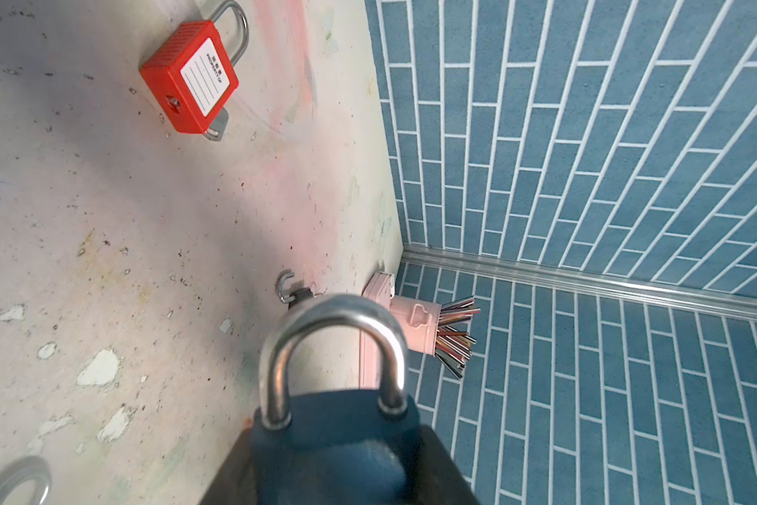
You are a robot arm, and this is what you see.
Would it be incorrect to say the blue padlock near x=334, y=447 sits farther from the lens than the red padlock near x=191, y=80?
Yes.

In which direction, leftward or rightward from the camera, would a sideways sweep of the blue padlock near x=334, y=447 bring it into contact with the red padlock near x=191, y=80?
Leftward.

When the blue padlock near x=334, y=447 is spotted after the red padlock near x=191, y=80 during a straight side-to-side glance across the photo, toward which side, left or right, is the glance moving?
Right.

